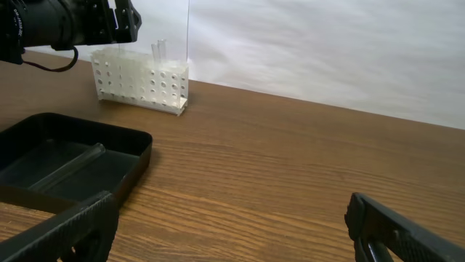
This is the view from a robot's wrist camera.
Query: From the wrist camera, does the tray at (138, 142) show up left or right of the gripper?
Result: Left, no doubt.
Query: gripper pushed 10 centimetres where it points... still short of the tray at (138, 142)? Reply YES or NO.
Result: YES
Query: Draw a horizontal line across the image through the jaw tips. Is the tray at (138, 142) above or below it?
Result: In the image, the tray at (138, 142) is above the jaw tips.
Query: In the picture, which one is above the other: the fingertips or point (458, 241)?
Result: In the picture, the fingertips are above point (458, 241).
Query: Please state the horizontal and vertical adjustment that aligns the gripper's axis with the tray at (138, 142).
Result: Move the gripper 14.2 centimetres left and 10.4 centimetres down.
